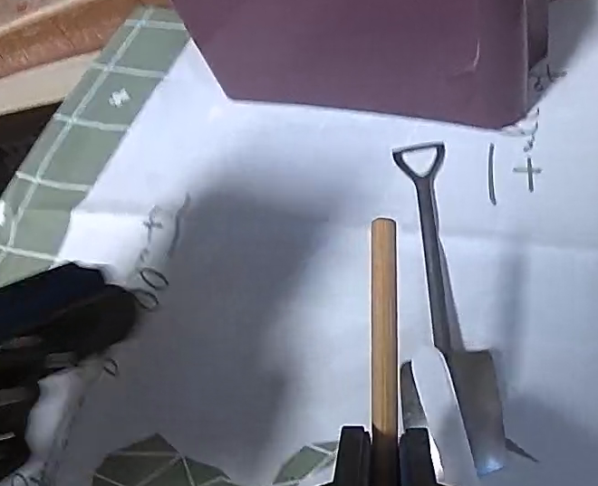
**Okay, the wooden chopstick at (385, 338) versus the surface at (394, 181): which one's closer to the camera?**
the wooden chopstick at (385, 338)

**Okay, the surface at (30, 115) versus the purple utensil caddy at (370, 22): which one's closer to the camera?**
the purple utensil caddy at (370, 22)

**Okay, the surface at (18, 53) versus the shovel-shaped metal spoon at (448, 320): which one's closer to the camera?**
the shovel-shaped metal spoon at (448, 320)

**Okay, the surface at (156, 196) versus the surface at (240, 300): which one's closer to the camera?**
the surface at (240, 300)

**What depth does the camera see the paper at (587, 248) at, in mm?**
around 190 mm

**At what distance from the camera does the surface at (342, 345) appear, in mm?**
around 202 mm

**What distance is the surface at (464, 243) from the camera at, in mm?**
around 211 mm

